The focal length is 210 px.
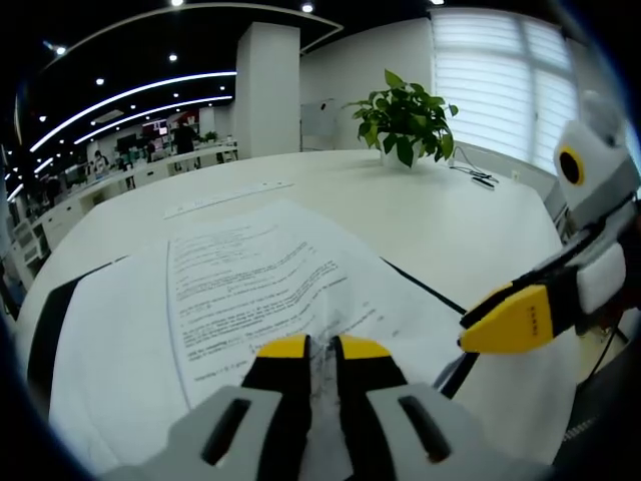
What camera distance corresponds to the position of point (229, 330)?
0.394 feet

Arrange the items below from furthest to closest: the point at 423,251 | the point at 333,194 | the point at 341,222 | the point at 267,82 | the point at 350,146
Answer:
the point at 350,146 > the point at 267,82 > the point at 333,194 > the point at 341,222 > the point at 423,251

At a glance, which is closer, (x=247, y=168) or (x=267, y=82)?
(x=247, y=168)

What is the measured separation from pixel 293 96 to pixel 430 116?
2.548m

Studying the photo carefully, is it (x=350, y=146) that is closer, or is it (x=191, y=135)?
(x=350, y=146)

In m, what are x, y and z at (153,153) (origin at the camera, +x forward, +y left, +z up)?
(2.582, 2.985, 1.525)

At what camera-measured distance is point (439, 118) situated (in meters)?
0.553

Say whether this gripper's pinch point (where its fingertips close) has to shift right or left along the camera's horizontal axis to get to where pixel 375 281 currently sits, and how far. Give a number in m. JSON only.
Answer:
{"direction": "right", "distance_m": 0.038}

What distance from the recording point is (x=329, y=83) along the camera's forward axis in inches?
106.46

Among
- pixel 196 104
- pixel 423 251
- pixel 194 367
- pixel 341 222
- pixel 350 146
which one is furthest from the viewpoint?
pixel 196 104

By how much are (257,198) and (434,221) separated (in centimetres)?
31.1

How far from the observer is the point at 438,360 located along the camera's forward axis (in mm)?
97

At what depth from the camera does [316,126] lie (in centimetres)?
305.2

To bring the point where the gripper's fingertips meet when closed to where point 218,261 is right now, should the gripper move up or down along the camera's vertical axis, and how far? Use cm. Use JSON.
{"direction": "up", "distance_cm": 3.8}

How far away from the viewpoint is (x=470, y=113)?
4.748 ft

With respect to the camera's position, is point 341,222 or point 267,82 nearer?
point 341,222

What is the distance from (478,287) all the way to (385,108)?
2.156 feet

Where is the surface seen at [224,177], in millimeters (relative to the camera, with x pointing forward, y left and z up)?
(566, 295, 188)

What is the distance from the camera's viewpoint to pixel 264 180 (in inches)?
19.62

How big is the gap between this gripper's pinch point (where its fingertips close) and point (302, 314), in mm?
27

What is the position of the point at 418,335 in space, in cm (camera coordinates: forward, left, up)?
(11.6, -6.1, -6.1)

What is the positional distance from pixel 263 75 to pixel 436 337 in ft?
9.724

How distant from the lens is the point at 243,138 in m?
2.446

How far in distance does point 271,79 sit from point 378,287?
2934mm

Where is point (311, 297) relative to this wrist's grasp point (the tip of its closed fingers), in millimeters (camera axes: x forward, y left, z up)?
(34, 11, 17)

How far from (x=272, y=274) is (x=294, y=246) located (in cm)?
4.7

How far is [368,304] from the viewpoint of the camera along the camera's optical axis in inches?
5.62
